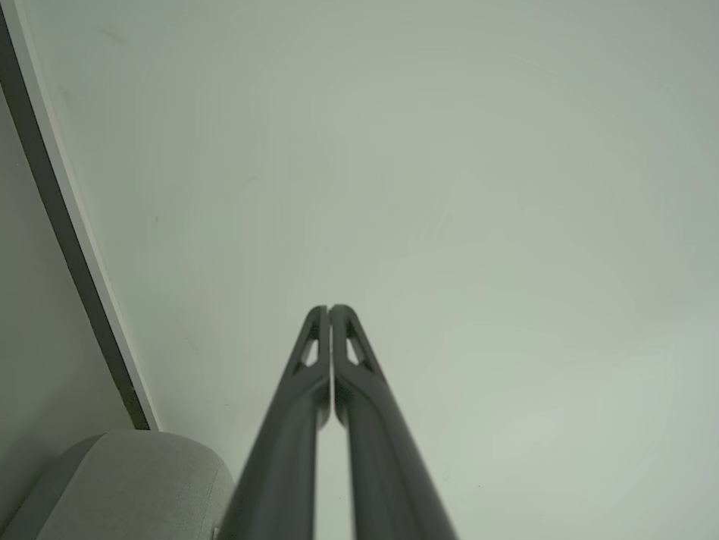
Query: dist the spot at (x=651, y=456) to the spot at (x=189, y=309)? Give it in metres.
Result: Looks like 1.217m.
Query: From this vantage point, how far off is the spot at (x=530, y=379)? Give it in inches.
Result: Approximately 33.0in.
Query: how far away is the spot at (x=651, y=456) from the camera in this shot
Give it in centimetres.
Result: About 99.2cm.
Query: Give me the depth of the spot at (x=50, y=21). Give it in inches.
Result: Depth: 18.4in.
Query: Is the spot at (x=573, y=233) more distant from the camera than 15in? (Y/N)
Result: Y
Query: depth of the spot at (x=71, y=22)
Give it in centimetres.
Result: It's about 47.3cm away.
